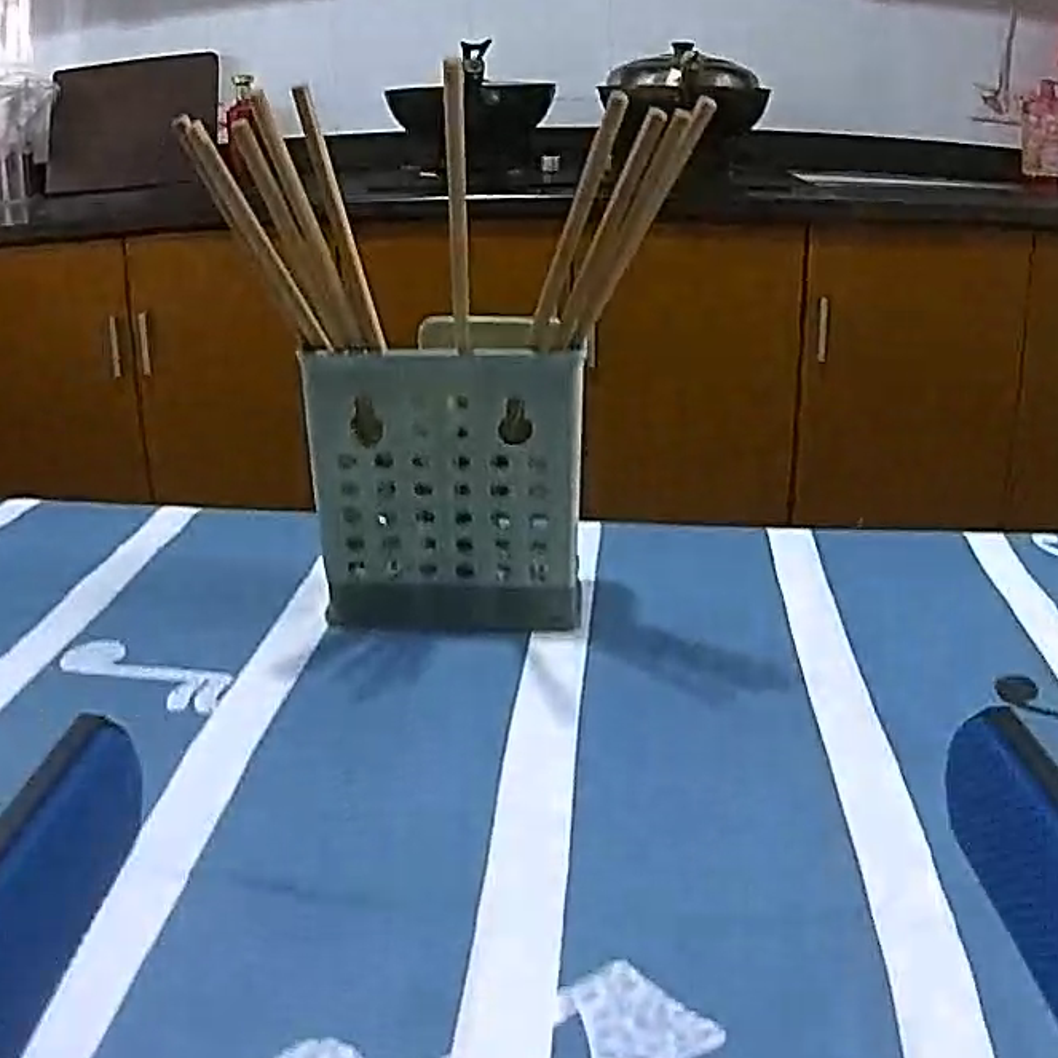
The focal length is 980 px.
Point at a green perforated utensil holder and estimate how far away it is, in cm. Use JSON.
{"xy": [449, 460], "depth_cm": 45.6}
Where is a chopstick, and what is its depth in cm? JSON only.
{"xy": [369, 331], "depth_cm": 43.3}
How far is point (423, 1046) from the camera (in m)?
0.244
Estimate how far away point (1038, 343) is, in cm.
156.1
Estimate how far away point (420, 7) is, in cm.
193.3
